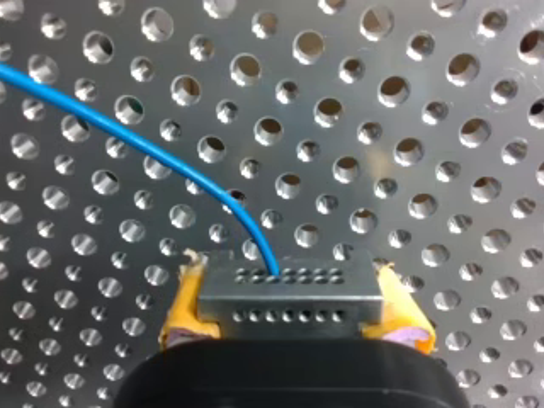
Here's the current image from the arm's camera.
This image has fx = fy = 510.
what is distance of the surface at (379, 361) to the camera
Answer in cm. Tell me briefly.

Depth: 7.8 cm.

What's the as-the-crow-flies distance from the surface at (300, 187) to the surface at (449, 215) in cm? Tell me briefly.

It's about 5.1 cm.

Distance of the surface at (449, 215) from camera < 38 cm? Write 1 for yes and 0 for no.

1

What's the distance to the surface at (133, 148) from the camera position in cm? Tell me briefly.

17.1 cm or so.

Looking at this photo, what's the depth of the surface at (189, 238) in cm? Tell me briefly.

It's about 18.5 cm away.

the surface at (488, 267) further than 11 cm from cam
Write 1 for yes and 0 for no.

1

What's the distance from my viewpoint to the surface at (124, 58) in cm? Tell me briefly.

Approximately 15.8 cm.

